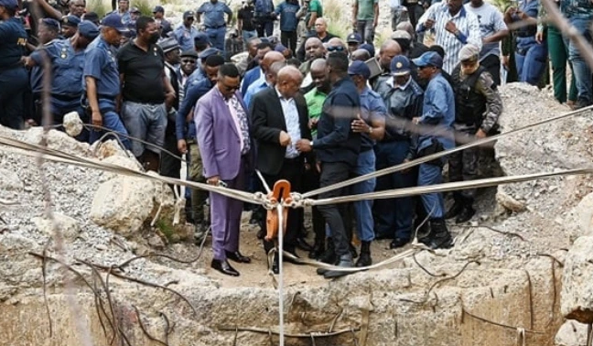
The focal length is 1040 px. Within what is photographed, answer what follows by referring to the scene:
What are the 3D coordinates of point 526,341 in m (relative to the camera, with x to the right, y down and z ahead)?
(1.39, 1.02, 6.28)

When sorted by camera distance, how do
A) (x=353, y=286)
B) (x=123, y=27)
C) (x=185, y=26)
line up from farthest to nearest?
(x=185, y=26) → (x=123, y=27) → (x=353, y=286)

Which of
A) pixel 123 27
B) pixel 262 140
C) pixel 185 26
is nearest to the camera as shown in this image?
pixel 262 140

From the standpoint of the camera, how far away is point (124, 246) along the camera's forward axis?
21.7ft

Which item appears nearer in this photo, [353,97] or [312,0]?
[353,97]

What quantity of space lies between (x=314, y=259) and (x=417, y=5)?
6.55m

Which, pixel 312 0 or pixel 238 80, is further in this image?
pixel 312 0

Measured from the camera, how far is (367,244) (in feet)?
26.2

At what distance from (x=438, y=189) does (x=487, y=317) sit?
155cm

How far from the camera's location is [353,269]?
247 inches

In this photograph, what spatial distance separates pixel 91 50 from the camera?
27.2ft

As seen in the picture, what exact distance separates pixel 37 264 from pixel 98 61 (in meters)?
2.66

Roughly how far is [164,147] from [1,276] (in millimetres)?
3187

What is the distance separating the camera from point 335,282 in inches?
259

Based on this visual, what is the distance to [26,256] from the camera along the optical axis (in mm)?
6001

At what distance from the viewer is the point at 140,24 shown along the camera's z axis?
8.51 m

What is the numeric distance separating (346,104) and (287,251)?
131cm

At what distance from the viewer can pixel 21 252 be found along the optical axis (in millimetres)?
5993

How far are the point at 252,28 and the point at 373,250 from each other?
10.2 meters

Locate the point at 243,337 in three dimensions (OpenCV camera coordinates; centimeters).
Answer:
(-32, 100, 637)

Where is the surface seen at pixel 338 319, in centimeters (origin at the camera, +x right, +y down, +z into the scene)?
(26, 91, 649)

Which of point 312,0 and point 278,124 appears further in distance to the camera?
point 312,0

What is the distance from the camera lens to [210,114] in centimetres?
749
